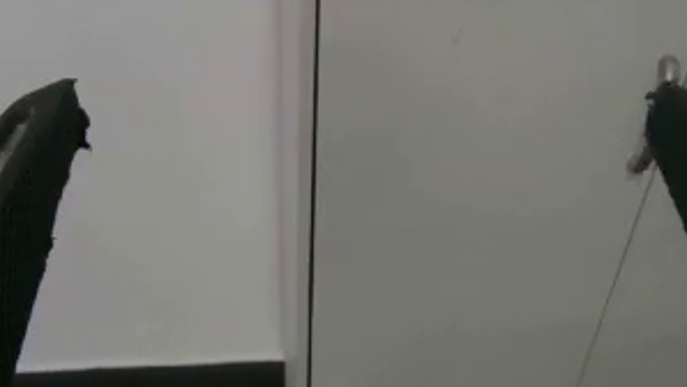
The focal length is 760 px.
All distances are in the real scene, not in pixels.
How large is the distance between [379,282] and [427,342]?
0.271 feet

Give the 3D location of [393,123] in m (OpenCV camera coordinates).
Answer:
(0.027, -0.041, 0.426)

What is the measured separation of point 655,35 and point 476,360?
28.7cm

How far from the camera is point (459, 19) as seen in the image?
391mm

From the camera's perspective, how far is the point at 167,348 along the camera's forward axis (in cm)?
86.6

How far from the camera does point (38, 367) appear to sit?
33.41 inches

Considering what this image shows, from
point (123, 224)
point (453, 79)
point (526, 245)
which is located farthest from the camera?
point (123, 224)

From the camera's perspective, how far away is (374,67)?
40.0 cm

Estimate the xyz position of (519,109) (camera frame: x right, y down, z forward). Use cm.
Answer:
(10.1, -4.9, 43.6)

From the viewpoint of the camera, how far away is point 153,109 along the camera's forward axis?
67.0cm

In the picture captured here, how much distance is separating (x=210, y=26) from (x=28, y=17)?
152 millimetres

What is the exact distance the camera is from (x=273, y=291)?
0.831m

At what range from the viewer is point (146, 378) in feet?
2.875

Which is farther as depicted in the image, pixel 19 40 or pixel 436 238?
pixel 19 40

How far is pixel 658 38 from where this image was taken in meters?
0.421

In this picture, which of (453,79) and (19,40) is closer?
(453,79)

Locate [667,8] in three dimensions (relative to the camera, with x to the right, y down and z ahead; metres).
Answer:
(0.177, -0.102, 0.410)

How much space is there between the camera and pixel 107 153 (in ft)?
2.268

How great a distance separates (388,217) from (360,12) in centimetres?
14.6

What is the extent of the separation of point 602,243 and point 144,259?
465 mm

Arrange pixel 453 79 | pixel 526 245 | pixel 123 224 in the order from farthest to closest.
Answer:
pixel 123 224
pixel 526 245
pixel 453 79

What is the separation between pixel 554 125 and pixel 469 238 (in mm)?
96

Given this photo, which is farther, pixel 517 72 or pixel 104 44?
pixel 104 44
